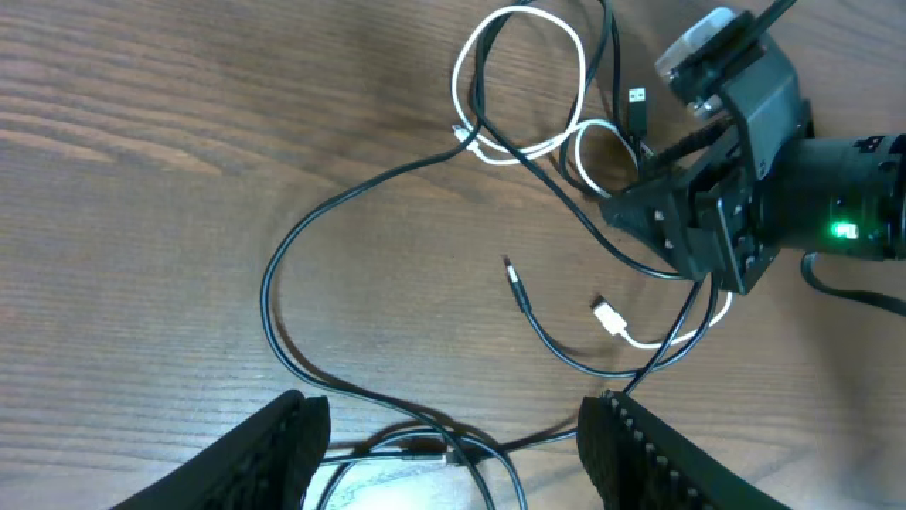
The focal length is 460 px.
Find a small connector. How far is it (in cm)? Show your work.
Position in the image: (612, 319)
Endpoints: (596, 303), (622, 333)
Size in pixels = √((622 − 596)² + (333 − 303)²) = 40 px
Real size ≈ 3.1 cm
Depth = focal length × real size / size in pixels = 460 × 3.1 / 40 = 35.6 cm
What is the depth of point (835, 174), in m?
0.206
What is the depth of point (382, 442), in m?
0.299
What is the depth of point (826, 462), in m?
0.394
